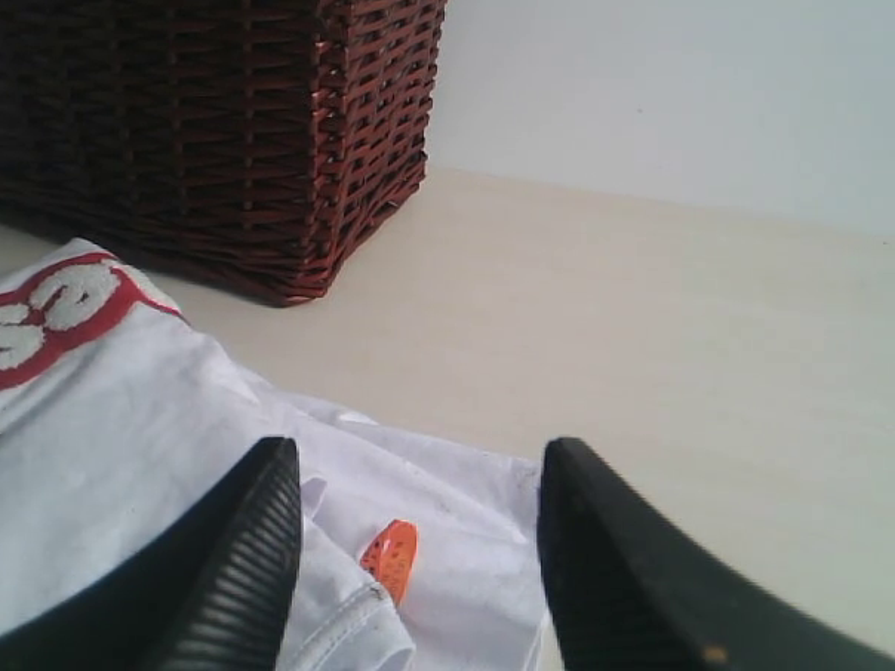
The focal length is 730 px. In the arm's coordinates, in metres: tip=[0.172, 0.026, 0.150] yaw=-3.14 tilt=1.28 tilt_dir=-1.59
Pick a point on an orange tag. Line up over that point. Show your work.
Orange tag: pixel (387, 556)
Where the gripper would land: below the image
Gap right in the image ~ 0.004 m
Gap up in the image ~ 0.097 m
Image right, in the arm's axes = (cos(yaw), sin(yaw)) = (cos(-3.14), sin(-3.14)) = (-1.000, -0.002)
Image up, in the arm's axes = (-sin(yaw), cos(yaw)) = (0.002, -1.000)
Move = gap right * image right + gap up * image up = 0.004 * (-1.000, -0.002) + 0.097 * (0.002, -1.000) = (-0.004, -0.097) m
New position = tip + move = (0.172, 0.026) + (-0.004, -0.097) = (0.168, -0.071) m
Distance to move = sqrt((-0.004)**2 + (-0.097)**2) = 0.097 m
Lined up to begin with (within 0.02 m)? 0.097 >= 0.02, so no
